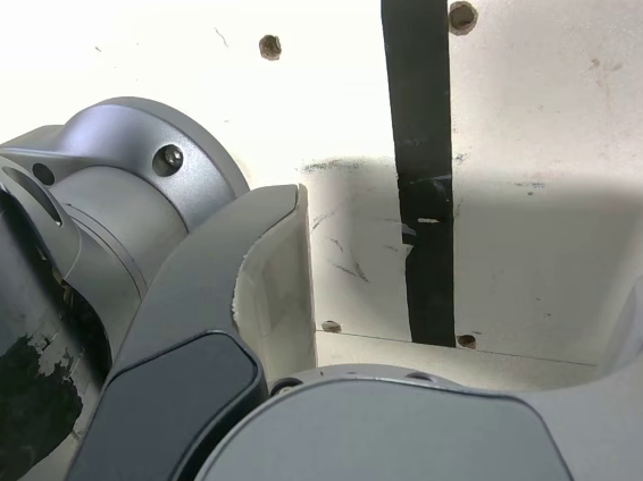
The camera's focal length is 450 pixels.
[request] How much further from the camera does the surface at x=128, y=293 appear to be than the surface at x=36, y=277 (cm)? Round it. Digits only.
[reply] 3
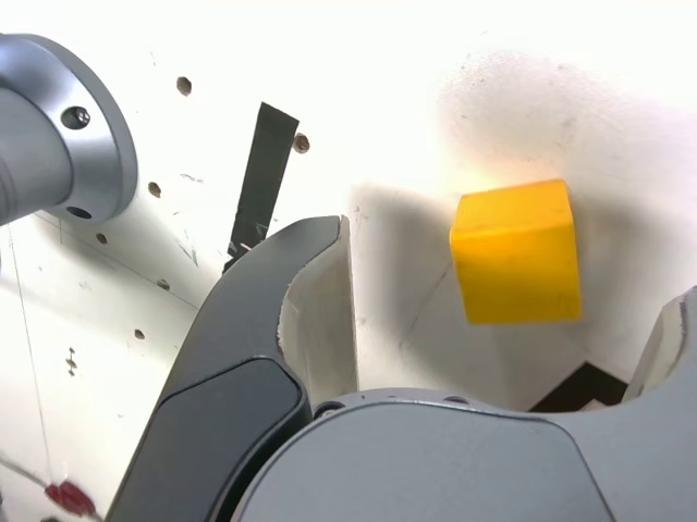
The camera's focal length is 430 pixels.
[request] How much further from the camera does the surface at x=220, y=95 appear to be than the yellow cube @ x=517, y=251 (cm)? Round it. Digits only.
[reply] 5
